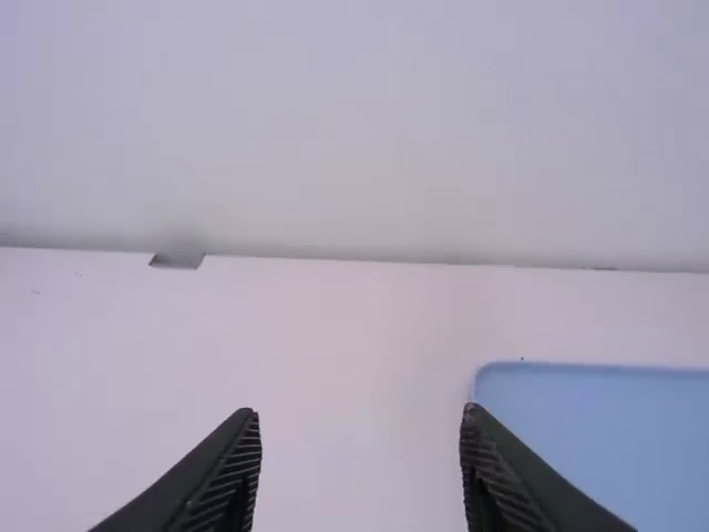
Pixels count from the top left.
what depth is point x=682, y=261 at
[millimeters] 578
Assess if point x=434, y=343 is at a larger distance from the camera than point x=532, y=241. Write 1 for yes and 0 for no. 0
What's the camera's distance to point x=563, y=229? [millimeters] 558
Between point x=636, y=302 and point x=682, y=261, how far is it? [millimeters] 127
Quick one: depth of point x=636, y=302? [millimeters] 520
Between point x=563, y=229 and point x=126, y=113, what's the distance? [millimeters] 548
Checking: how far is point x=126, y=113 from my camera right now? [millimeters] 491
